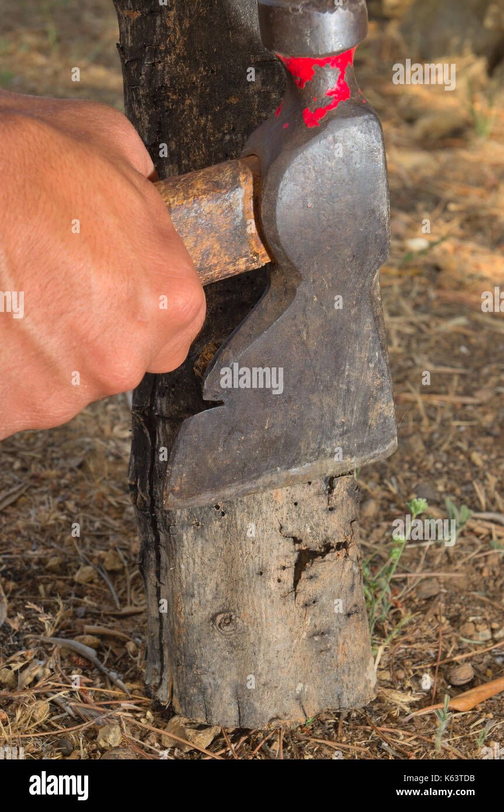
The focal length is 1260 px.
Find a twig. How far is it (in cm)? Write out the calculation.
Location: (86, 655)
Endpoints: (28, 634), (129, 691)
Apparent size = √((129 − 28)² + (691 − 634)²) = 116 px
Actual size ≈ 4.5 cm
Distance = focal length × actual size ÷ apparent size = 1260 × 4.5 ÷ 116 = 48.9 cm
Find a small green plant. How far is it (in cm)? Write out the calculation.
Location: (384, 578)
Endpoints: (371, 637), (416, 497)
Apparent size = √((416 − 371)² + (637 − 497)²) = 147 px
Actual size ≈ 6.0 cm
Distance = focal length × actual size ÷ apparent size = 1260 × 6.0 ÷ 147 = 51.4 cm
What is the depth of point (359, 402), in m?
0.410
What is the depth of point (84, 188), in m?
0.364
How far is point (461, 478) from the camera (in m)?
0.602
